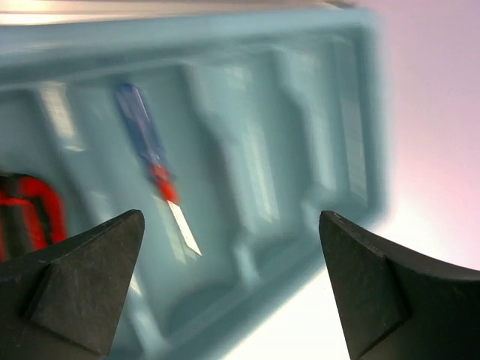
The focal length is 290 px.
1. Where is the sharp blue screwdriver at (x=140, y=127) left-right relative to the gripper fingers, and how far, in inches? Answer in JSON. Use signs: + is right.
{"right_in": -3.6}
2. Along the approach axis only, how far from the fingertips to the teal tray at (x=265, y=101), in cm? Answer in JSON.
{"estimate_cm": 22.0}
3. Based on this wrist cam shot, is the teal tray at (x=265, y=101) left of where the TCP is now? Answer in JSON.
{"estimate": false}
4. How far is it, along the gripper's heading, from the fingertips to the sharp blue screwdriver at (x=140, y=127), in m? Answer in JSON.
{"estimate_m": 0.139}
